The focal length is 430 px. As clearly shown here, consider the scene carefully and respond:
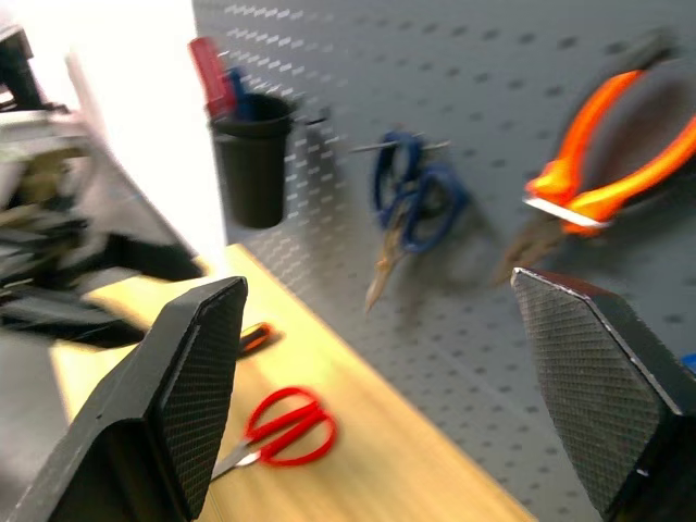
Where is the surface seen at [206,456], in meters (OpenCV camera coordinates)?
(-0.024, 0.035, 0.076)

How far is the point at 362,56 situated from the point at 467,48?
0.108m

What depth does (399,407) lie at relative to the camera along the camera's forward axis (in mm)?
452

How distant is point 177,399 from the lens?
6.5 centimetres

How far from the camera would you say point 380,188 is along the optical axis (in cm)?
34.2

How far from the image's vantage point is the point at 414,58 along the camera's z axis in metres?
0.316

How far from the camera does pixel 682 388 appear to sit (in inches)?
2.37

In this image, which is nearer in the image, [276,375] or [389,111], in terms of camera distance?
[389,111]

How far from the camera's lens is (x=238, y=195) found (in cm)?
43.5

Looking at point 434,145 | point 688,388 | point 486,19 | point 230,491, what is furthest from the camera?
point 230,491

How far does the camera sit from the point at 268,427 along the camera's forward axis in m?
0.436

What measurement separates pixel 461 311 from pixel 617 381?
31.1 cm

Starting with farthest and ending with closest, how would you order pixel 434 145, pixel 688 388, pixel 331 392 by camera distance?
pixel 331 392 → pixel 434 145 → pixel 688 388

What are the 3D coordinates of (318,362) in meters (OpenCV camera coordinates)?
(-0.029, 0.122, 0.511)

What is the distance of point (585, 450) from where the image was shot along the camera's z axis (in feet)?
0.250

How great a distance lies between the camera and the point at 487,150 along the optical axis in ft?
0.952

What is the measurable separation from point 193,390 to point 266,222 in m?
0.403

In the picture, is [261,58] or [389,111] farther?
[261,58]

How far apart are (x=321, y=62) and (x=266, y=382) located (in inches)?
13.62

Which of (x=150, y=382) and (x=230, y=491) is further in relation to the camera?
(x=230, y=491)

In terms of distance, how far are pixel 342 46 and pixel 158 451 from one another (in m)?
0.382

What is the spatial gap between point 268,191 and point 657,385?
393 mm

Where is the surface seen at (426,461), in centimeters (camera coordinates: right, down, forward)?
(8.0, 19.2, 40.4)
